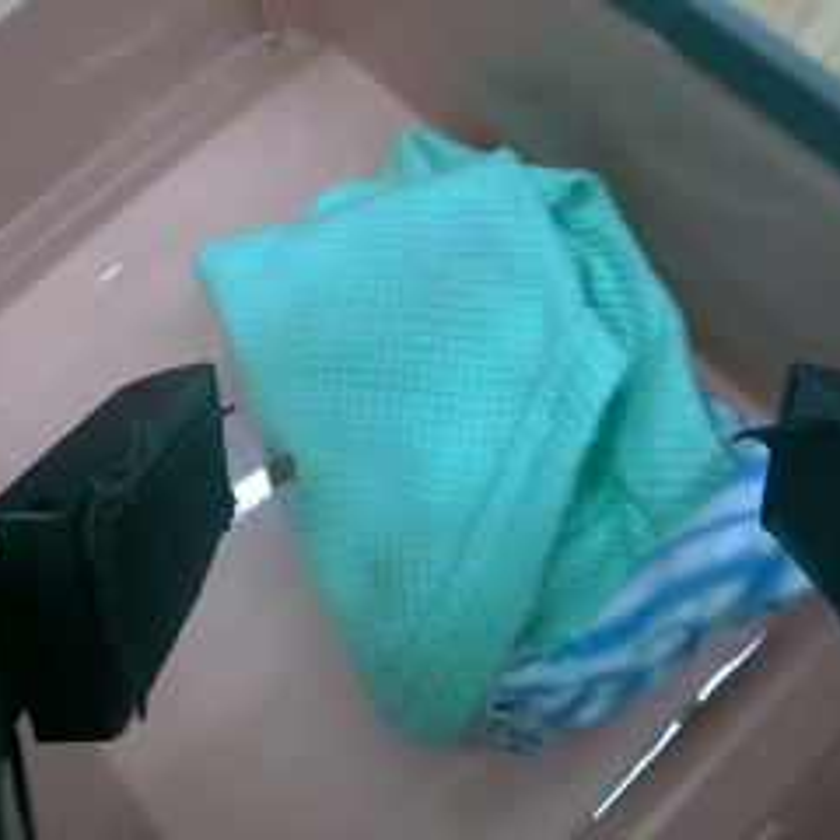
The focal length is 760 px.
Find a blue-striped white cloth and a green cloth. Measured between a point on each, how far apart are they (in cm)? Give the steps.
Blue-striped white cloth: pixel (719, 575), depth ≈ 13.7 cm
Green cloth: pixel (453, 323), depth ≈ 15.2 cm
Gap across the image ≈ 6.7 cm
Depth gap = 15.2 - 13.7 = 1.5 cm
Distance = √(gap across the image² + depth gap²) = √(6.7² + 1.5²) = 6.9 cm
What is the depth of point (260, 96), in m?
0.232
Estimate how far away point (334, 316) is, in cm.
15.7
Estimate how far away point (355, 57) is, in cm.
23.1
